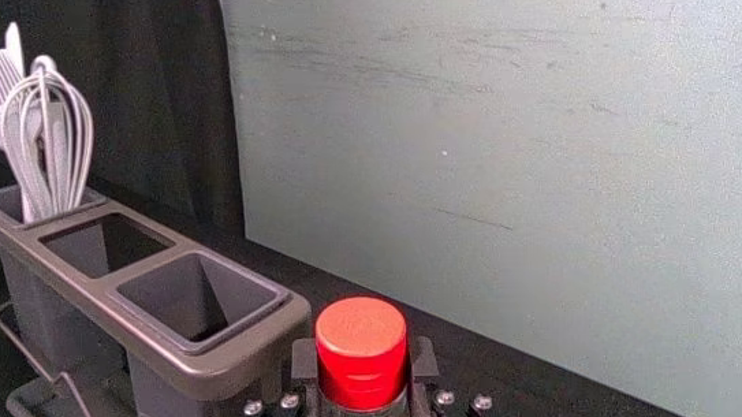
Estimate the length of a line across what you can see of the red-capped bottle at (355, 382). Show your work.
Physical size ≈ 2.3 cm
Opposite edges: (320, 383), (406, 382)
Size in the image = √((406 - 320)² + (383 - 382)²) = 86 px
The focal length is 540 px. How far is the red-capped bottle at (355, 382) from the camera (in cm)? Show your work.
Depth = focal length · physical size / size in the image = 540 · 2.3 / 86 = 14.4 cm
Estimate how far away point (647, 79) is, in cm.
58.2
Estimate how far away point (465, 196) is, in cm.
75.9
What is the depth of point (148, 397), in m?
0.237
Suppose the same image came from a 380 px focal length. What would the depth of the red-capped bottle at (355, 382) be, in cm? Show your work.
Depth = focal length · physical size / size in the image = 380 · 2.3 / 86 = 10.2 cm
